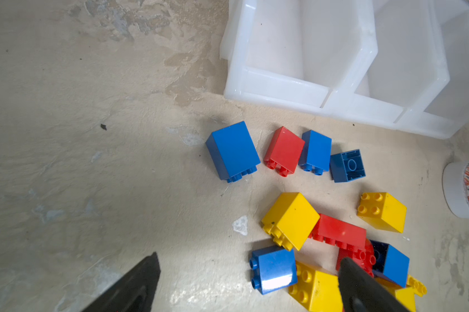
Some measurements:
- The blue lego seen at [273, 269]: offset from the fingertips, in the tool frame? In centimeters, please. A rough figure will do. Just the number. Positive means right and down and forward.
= [2, 7, 5]
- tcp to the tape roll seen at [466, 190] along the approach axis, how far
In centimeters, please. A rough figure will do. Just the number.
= 19
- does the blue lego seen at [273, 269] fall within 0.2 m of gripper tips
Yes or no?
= yes
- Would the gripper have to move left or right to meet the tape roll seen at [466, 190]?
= right
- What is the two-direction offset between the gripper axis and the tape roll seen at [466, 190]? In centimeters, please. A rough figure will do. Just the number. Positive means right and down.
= [35, 9]
